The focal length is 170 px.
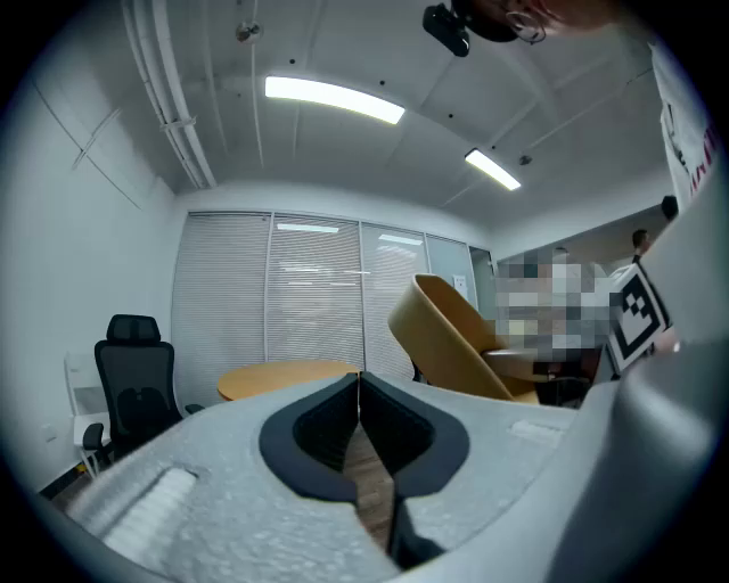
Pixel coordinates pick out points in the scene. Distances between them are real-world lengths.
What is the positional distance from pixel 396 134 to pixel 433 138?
1.894ft

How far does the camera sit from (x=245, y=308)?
5.178 feet

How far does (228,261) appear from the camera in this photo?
61.96 inches

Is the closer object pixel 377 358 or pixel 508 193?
pixel 377 358

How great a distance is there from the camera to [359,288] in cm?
207.9

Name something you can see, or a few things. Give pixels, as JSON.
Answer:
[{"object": "container", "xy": [456, 336]}]

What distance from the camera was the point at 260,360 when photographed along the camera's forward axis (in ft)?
5.06

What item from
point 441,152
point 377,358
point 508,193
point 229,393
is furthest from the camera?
point 508,193

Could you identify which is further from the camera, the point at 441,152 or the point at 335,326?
the point at 441,152

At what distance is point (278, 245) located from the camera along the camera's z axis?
1.80 m

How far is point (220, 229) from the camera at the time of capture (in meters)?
1.57

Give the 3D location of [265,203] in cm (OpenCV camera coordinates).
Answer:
(-121.1, -106.4, 181.0)

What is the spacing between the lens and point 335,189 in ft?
7.16

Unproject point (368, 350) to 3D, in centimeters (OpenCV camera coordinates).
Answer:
(4.4, 72.4, 198.8)

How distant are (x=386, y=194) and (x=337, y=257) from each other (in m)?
1.38

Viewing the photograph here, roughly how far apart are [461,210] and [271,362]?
4183mm

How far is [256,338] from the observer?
157.1 cm

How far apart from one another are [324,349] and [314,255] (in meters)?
1.07
